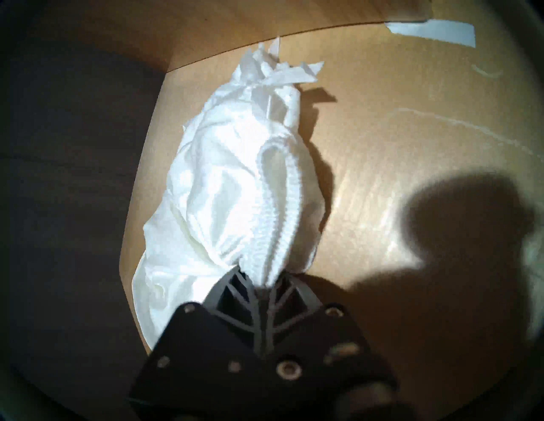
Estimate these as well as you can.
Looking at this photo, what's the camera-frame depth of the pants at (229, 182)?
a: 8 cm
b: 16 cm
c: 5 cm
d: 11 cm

d: 11 cm

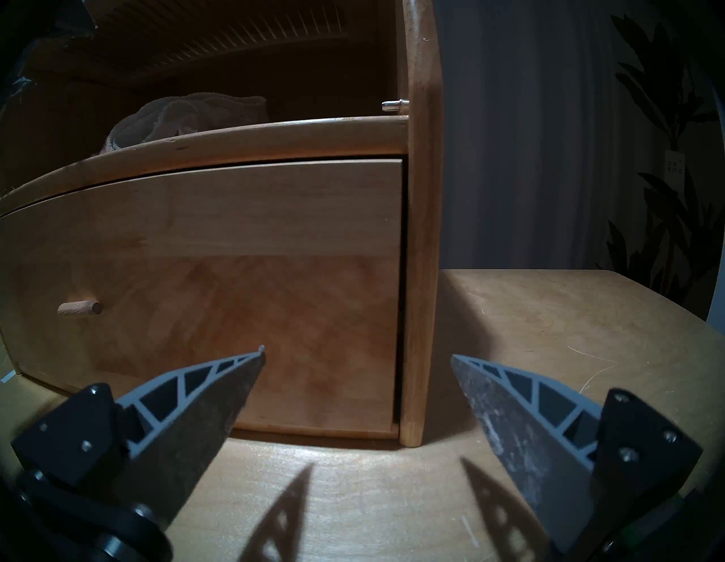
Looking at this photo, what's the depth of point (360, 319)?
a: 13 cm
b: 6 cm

a: 13 cm

